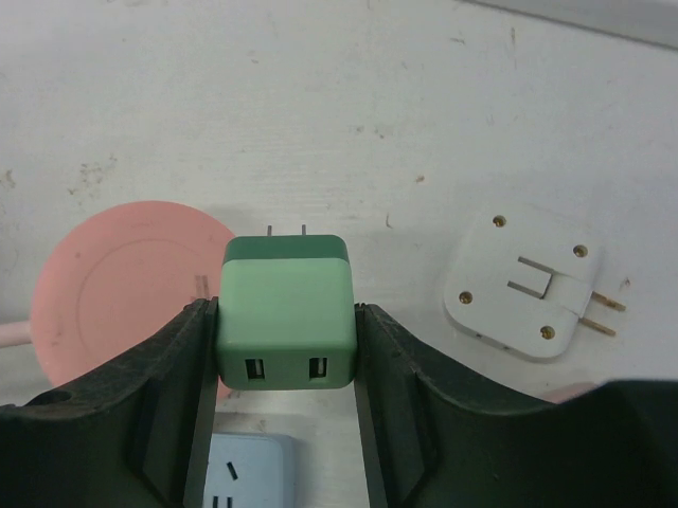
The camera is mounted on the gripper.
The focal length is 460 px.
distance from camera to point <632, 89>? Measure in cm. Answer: It's 25.0 centimetres away.
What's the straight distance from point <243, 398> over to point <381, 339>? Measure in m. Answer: The distance is about 0.145 metres.
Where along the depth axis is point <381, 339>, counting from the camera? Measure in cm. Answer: Approximately 10.8 centimetres.
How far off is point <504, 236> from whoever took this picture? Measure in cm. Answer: The camera is 22.0 centimetres from point <504, 236>.
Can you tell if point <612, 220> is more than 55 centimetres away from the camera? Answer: no
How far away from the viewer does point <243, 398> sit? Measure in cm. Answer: That's 22.9 centimetres.
